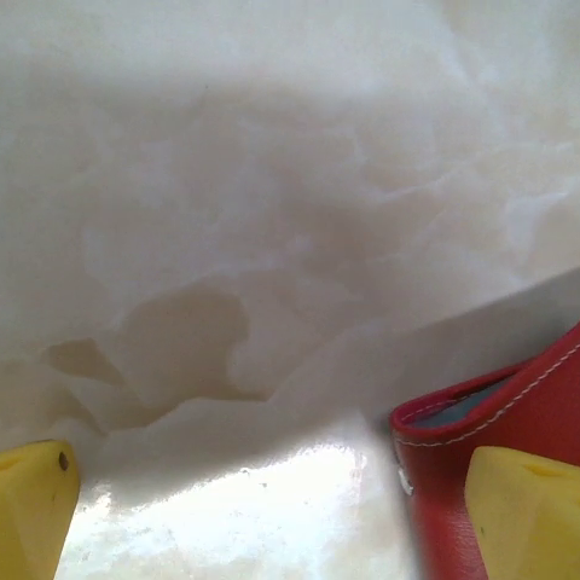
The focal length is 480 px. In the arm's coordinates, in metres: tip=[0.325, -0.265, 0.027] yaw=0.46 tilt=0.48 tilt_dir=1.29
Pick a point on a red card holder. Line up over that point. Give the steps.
Red card holder: pixel (573, 405)
Where the gripper would land: (252, 440)
Gap right in the image ≈ 0.074 m
Gap up in the image ≈ 0.007 m
Image right, in the arm's axes = (cos(yaw), sin(yaw)) = (cos(0.46), sin(0.46)) = (0.896, 0.444)
Image up, in the arm's axes = (-sin(yaw), cos(yaw)) = (-0.444, 0.896)
Move = gap right × image right + gap up × image up = 0.074 × (0.896, 0.444) + 0.007 × (-0.444, 0.896) = (0.063, 0.039) m
New position = tip + move = (0.325, -0.265) + (0.063, 0.039) = (0.388, -0.226) m
Distance to move = √(0.063² + 0.039²) = 0.074 m
Lined up before the move (within 0.02 m)? 0.074 ≥ 0.02, so no
